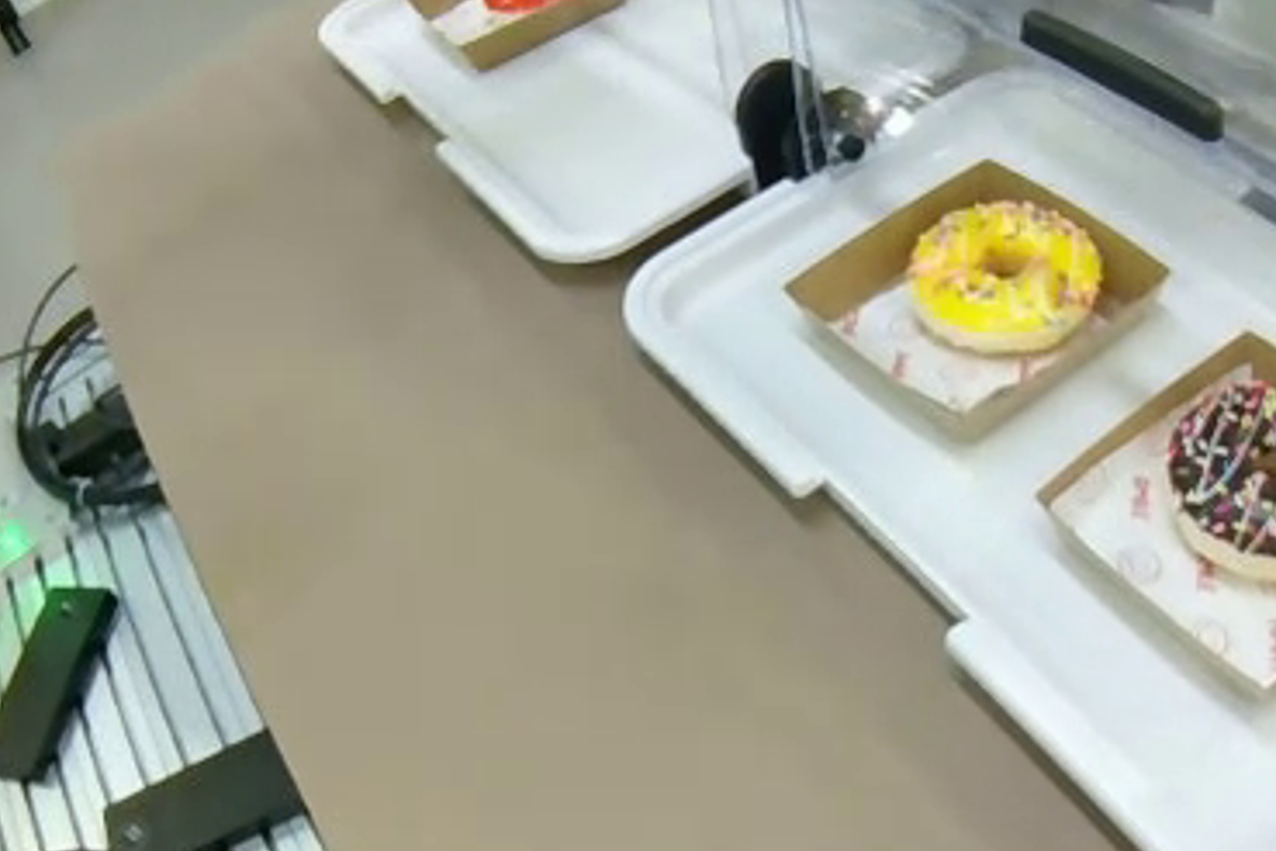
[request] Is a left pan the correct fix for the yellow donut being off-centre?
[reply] no
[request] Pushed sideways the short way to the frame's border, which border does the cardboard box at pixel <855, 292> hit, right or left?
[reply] right
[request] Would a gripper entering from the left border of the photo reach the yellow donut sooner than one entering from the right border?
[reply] no
